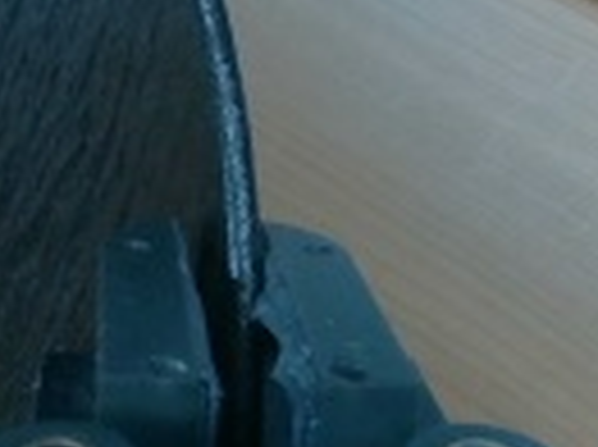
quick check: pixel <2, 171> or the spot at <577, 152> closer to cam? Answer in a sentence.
Pixel <2, 171> is nearer the lens.
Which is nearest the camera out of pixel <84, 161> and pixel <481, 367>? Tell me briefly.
Pixel <84, 161>, I think.
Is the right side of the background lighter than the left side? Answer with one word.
Yes
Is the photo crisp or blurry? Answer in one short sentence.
The photo is blurry, with little fine detail.
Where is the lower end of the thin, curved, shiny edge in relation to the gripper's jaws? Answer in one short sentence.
Its lower end is between the two jaws.
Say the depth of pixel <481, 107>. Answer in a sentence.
It's 22.1 cm away.
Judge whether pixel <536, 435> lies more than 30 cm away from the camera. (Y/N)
N
